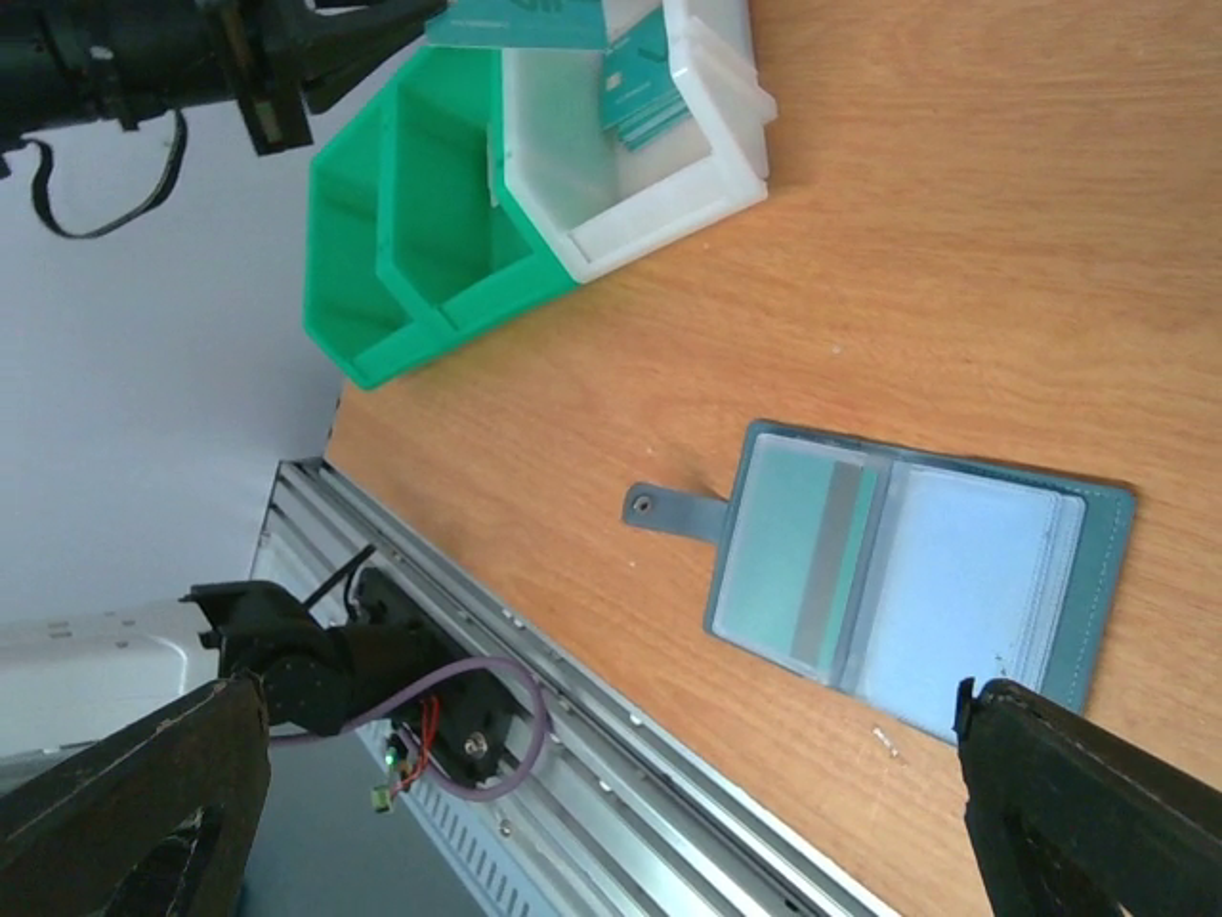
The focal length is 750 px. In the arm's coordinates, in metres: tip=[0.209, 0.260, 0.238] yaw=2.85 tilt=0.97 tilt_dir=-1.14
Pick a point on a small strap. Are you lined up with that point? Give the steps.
Small strap: pixel (655, 507)
Spot straight below the gripper: (1070, 656)
Gap right in the picture ≈ -0.160 m
Gap up in the picture ≈ 0.065 m
Picture right, in the arm's axes = (cos(yaw), sin(yaw)) = (cos(2.85), sin(2.85)) = (-0.958, 0.287)
Picture up, in the arm's axes = (-sin(yaw), cos(yaw)) = (-0.287, -0.958)
Move = gap right × picture right + gap up × picture up = -0.160 × (-0.958, 0.287) + 0.065 × (-0.287, -0.958) = (0.135, -0.108) m
Goal = tip + move = (0.209, 0.260) + (0.135, -0.108) = (0.344, 0.152) m
Length of the move = √(0.135² + (-0.108)²) = 0.173 m
Lined up (within 0.02 m)? 0.173 ≥ 0.02, so no
